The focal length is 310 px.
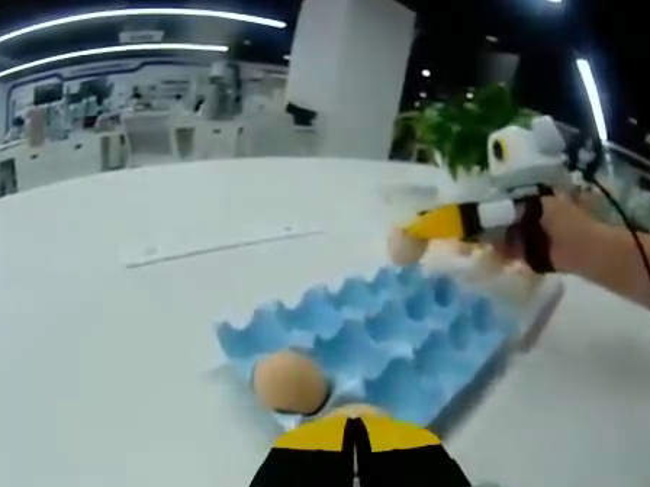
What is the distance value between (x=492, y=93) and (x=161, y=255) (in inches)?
29.88

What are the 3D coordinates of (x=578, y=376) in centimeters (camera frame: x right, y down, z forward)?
(26.3, 13.3, 21.8)

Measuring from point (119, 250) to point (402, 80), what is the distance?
3642 millimetres

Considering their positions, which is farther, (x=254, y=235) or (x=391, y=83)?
(x=391, y=83)

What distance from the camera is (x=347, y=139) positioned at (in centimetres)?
315.4

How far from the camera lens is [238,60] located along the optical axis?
5154 mm

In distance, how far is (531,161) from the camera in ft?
0.782

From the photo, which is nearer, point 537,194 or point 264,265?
point 537,194

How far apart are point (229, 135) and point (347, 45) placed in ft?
5.205

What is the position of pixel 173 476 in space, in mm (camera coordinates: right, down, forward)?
(-90, 127, 122)

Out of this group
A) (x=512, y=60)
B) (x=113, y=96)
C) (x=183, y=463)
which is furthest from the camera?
(x=113, y=96)

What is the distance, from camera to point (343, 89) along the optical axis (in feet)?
9.509

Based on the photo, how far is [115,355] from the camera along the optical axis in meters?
0.193

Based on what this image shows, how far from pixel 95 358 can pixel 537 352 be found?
41.8 centimetres

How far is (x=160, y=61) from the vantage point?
15.485ft

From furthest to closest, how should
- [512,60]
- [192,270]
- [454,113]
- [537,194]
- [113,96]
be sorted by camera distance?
1. [113,96]
2. [512,60]
3. [454,113]
4. [192,270]
5. [537,194]

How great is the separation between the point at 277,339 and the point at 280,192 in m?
0.463

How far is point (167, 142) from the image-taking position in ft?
5.591

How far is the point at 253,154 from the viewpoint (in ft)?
5.942

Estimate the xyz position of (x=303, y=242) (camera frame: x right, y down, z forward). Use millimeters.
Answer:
(-29, -1, 423)

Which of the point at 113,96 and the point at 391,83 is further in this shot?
the point at 113,96

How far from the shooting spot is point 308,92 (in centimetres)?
315.2

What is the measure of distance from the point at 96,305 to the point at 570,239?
467mm
